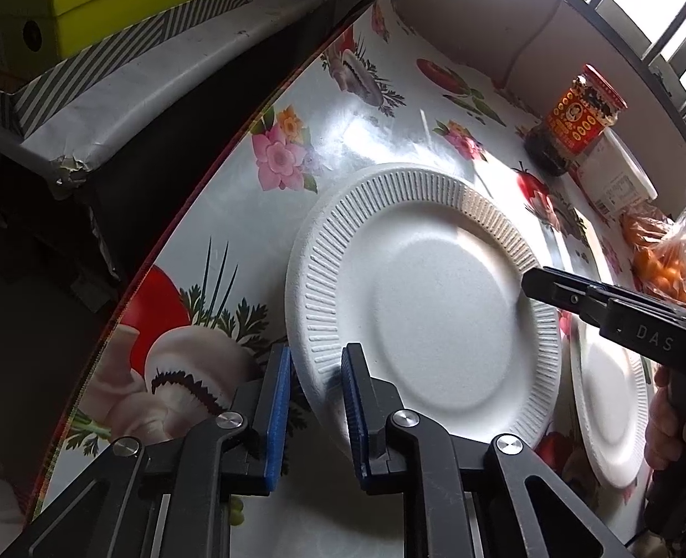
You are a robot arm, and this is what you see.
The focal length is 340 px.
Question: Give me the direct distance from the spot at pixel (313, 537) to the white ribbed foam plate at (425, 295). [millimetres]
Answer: roughly 125 millimetres

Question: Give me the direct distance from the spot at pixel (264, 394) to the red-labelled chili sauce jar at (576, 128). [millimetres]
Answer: roughly 386 millimetres

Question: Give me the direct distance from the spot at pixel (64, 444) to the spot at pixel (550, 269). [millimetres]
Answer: roughly 258 millimetres

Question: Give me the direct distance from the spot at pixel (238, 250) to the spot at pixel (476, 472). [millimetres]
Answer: roughly 126 millimetres

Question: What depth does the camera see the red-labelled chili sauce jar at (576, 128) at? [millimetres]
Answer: roughly 278 millimetres

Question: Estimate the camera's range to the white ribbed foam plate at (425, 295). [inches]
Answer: roughly 6.7 inches

